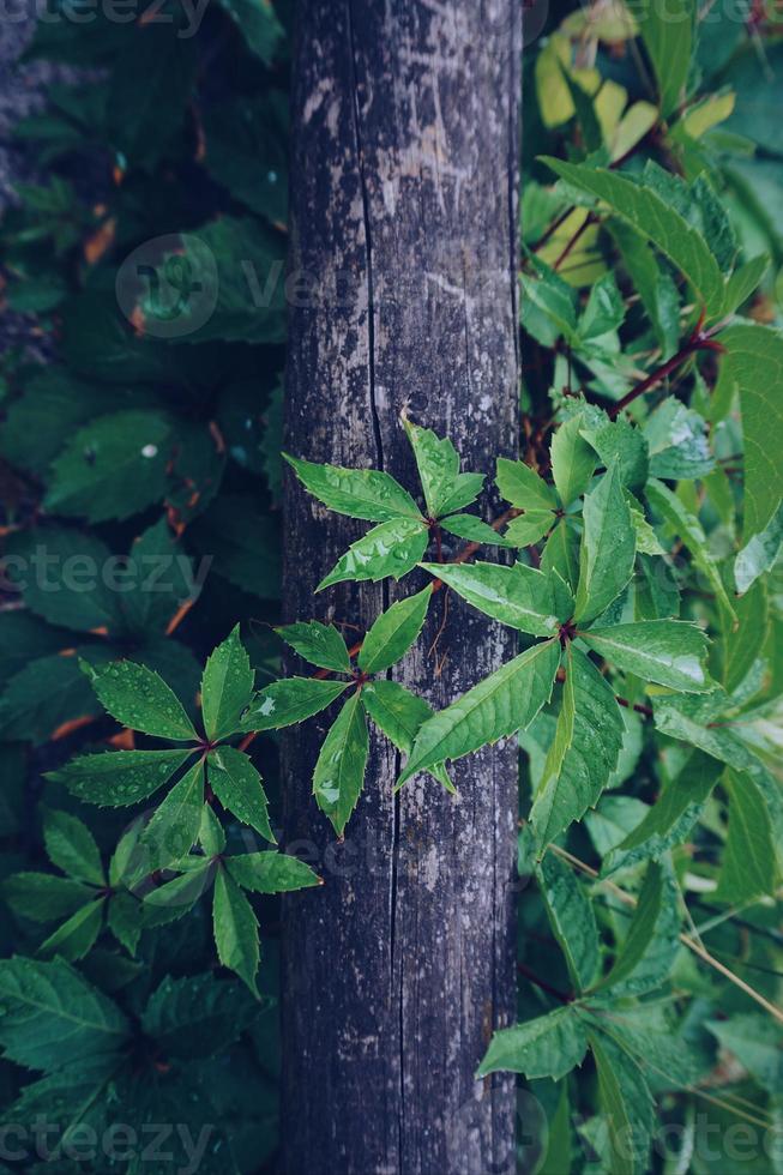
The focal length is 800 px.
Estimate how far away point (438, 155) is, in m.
0.354
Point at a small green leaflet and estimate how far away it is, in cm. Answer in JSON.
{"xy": [578, 751], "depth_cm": 30.0}
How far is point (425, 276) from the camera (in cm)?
35.2
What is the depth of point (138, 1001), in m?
0.420
